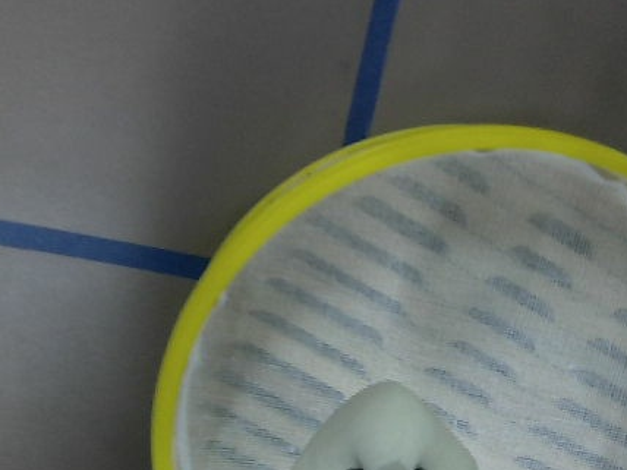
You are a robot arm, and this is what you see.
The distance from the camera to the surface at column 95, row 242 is 28 cm.
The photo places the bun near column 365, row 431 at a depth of 17 cm.
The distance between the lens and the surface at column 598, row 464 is 27 cm.
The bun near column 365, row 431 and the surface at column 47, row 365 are 17 cm apart.
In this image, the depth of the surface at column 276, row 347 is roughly 26 cm.
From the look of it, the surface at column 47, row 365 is 28 cm from the camera.
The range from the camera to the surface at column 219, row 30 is 27 cm.
